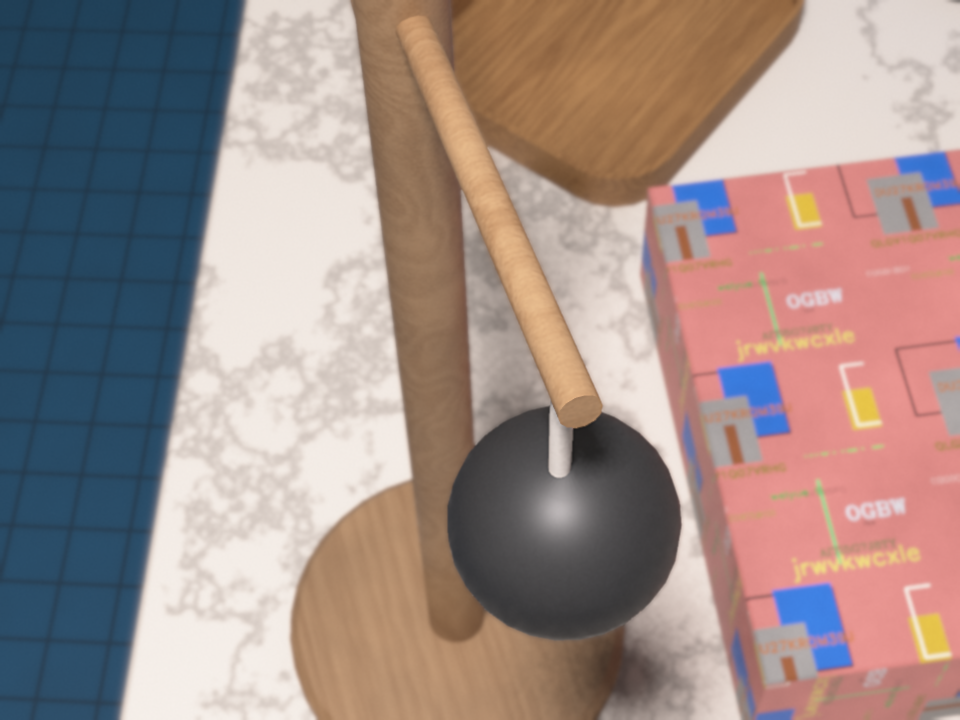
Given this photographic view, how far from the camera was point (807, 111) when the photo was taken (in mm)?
671

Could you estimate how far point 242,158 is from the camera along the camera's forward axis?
66.6 centimetres

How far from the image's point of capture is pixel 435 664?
1.771 feet

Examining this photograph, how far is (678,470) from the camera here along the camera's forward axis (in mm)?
590

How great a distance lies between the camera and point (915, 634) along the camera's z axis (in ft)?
1.64

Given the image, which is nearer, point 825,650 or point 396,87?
point 396,87

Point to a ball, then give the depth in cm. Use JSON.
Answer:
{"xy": [564, 527], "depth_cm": 27.1}

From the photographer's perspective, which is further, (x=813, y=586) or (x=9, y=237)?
(x=9, y=237)

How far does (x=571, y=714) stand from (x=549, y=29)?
0.960 feet

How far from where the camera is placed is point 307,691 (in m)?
0.54

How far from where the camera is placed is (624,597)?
0.909 feet

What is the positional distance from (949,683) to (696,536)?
0.10 metres

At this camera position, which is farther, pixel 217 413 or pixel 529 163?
pixel 529 163

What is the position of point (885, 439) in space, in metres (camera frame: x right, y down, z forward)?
(0.126, 0.025, 0.533)

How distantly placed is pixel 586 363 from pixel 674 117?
4.58 inches

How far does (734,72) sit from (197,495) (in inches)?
10.63

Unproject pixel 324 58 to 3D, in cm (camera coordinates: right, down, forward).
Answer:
(-6.3, -12.2, 69.2)

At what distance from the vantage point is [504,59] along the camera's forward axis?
0.69 meters
